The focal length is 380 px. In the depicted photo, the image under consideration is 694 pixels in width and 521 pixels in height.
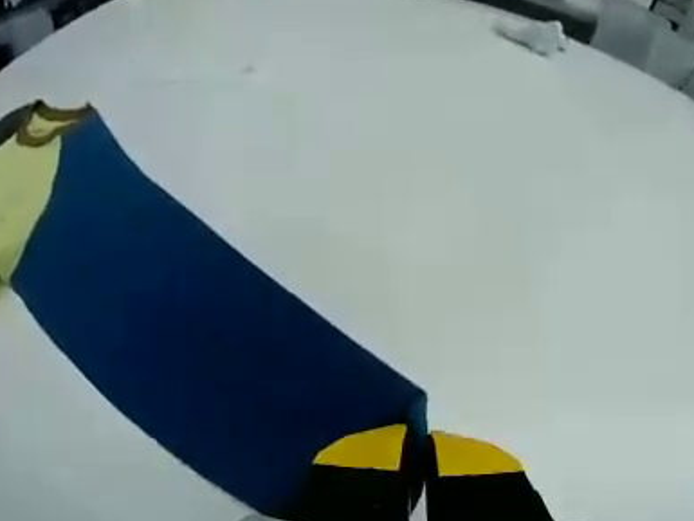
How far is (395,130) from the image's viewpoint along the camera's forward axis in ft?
1.09

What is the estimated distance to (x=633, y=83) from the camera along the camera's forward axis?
57.1cm

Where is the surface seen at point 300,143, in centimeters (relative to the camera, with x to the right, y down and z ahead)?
(-4.1, -9.8, 31.2)

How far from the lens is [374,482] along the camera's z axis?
0.08 metres

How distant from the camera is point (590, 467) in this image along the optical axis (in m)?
0.16

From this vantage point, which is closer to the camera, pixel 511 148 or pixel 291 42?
pixel 511 148

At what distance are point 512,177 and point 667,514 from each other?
29.6 centimetres

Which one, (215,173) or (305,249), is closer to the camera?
(305,249)

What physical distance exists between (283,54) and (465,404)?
0.44 m

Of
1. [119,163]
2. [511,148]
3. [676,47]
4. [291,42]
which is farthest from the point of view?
[676,47]

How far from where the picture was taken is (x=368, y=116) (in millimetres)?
346

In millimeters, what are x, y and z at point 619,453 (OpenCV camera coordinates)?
(154, 117, 161)

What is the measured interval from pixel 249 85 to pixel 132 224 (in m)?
0.21

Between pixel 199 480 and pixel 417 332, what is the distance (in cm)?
14.3

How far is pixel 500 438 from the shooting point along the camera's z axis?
17.2cm

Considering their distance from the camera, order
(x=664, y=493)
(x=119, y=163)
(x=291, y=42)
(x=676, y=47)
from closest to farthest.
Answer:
(x=664, y=493) < (x=119, y=163) < (x=291, y=42) < (x=676, y=47)

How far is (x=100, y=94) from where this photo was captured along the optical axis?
1.204 ft

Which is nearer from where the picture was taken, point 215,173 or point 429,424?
point 429,424

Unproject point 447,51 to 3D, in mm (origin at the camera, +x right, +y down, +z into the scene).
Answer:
(138, -308, 486)

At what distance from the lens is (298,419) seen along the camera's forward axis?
169 mm

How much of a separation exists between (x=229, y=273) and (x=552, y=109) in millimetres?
427

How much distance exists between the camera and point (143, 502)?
14.2 cm

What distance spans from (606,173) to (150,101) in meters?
0.50
